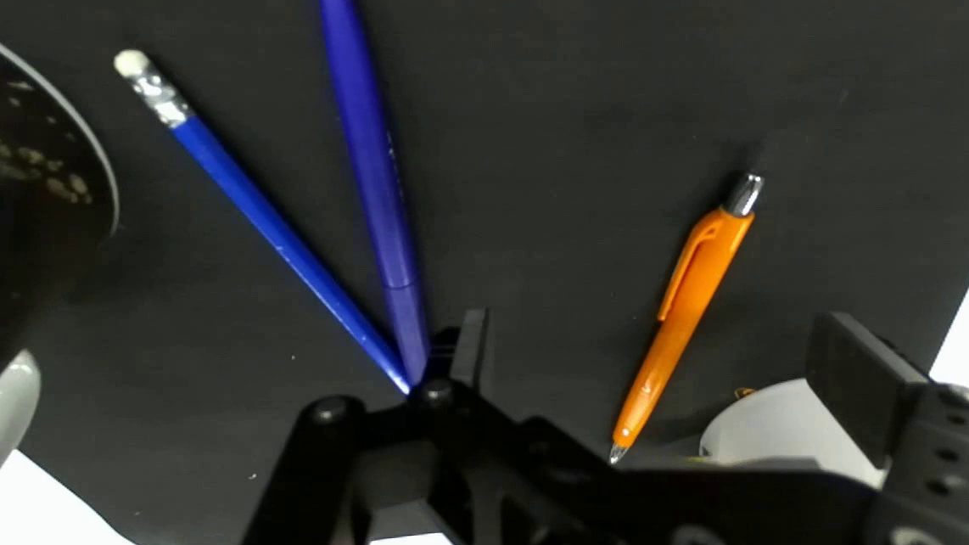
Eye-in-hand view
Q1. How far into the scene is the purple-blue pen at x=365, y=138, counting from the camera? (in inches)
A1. 5.7 in, roughly.

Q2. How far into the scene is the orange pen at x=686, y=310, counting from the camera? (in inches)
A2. 7.5 in, roughly.

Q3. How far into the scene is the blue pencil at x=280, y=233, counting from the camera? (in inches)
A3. 6.5 in, roughly.

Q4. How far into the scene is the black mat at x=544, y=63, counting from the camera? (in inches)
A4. 5.8 in, roughly.

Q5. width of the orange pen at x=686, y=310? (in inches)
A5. Best guess: 0.6 in.

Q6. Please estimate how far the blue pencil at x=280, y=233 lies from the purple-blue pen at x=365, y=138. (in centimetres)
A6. That's roughly 4.2 cm.

